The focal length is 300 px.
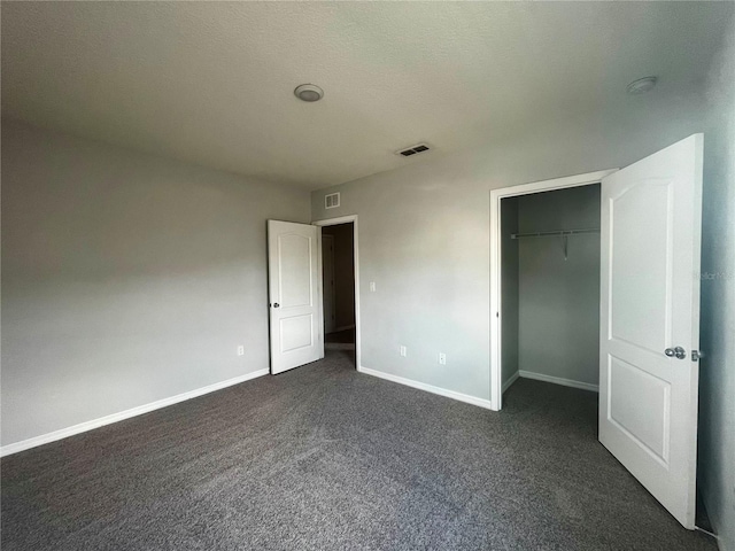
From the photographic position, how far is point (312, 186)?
4195 millimetres

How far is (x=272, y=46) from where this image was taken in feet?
5.06

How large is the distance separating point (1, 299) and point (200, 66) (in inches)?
91.7

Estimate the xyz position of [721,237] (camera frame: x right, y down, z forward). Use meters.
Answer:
(1.78, -0.19, 1.50)

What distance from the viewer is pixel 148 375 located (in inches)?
115

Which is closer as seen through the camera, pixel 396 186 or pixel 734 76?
pixel 734 76

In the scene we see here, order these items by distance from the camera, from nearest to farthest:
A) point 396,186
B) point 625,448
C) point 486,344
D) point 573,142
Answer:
1. point 625,448
2. point 573,142
3. point 486,344
4. point 396,186

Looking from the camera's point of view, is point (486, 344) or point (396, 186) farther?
point (396, 186)

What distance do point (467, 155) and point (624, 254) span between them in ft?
5.16

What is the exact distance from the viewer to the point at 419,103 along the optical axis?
82.9 inches

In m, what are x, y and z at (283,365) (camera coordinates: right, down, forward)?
(-1.11, 1.19, 3.93)

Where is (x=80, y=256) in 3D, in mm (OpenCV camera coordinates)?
(-2468, -163, 2564)

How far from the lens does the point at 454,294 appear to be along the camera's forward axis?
3.05 meters

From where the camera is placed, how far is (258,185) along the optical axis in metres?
3.81

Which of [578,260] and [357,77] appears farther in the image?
[578,260]

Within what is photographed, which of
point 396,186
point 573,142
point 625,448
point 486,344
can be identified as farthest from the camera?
point 396,186

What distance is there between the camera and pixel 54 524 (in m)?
1.62

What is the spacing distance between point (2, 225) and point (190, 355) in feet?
5.81

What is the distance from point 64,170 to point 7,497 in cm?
236

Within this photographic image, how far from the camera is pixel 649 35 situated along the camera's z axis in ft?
4.90

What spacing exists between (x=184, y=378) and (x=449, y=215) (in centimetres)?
327

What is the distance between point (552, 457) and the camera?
6.86ft

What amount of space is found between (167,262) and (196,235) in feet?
1.36
